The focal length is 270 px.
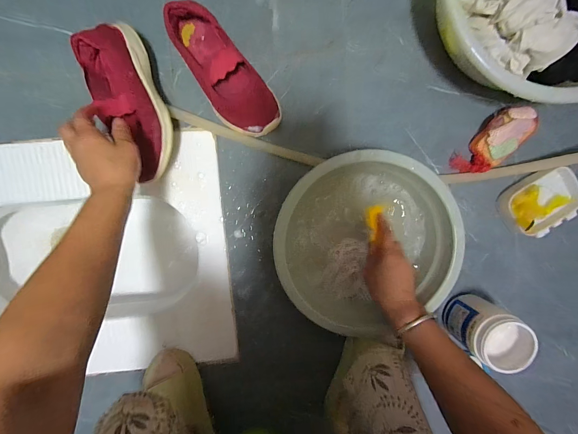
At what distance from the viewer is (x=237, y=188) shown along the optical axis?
1.601ft

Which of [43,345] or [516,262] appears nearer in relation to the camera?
[43,345]

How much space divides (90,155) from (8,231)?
45.2 cm

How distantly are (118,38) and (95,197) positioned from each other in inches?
9.80

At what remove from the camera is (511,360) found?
44.3cm

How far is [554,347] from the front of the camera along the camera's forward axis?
21.31 inches

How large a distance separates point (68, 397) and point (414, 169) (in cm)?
45.7

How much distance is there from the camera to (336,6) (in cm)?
45.9

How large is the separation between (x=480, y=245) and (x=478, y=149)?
7.09 inches

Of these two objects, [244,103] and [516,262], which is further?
[516,262]

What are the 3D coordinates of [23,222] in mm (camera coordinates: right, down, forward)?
(-593, 12, 605)

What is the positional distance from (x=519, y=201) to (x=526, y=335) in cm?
22.0

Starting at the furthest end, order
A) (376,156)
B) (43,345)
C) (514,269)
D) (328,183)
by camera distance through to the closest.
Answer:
(514,269) → (328,183) → (376,156) → (43,345)

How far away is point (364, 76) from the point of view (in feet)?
1.533

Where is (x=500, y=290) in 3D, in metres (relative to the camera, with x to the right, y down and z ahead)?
(0.403, 0.139, 0.516)

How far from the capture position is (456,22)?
0.364 meters

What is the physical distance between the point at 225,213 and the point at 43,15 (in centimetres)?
43.4

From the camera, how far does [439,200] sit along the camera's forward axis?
0.404 metres

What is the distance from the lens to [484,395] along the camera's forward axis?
0.287 meters

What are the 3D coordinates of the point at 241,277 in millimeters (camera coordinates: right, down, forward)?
(-90, 113, 511)

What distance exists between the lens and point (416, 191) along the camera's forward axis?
428mm

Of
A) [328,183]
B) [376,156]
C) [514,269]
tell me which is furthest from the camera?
[514,269]

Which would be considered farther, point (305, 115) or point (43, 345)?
point (305, 115)
